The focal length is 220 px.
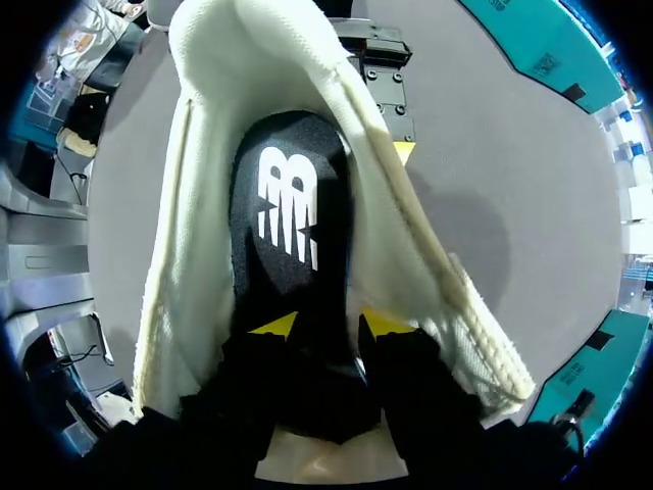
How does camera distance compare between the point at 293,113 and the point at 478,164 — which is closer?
the point at 293,113

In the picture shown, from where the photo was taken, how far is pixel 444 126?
0.447 ft

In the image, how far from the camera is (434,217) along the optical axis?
13.5 cm

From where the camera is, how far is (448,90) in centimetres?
13.7

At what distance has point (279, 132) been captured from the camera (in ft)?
0.347

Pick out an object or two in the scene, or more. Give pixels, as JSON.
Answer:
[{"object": "black insole", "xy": [291, 230]}, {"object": "shoe", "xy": [195, 204]}]

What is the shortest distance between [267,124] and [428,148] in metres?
0.110

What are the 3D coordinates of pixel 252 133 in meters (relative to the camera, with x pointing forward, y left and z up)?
(0.106, 0.044, 0.057)

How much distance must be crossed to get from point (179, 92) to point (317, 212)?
0.219 meters

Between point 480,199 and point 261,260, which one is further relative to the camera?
point 480,199

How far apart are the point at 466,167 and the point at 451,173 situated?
0.052 feet

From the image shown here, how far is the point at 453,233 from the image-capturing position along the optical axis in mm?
134

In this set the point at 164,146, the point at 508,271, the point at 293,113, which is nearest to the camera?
the point at 293,113

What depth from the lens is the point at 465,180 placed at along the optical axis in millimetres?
134

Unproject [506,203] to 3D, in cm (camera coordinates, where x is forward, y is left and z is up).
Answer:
(13.1, -14.2, 2.5)

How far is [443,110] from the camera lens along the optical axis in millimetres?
137

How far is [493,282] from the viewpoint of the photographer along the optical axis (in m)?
0.130

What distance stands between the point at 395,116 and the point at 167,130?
20.9cm
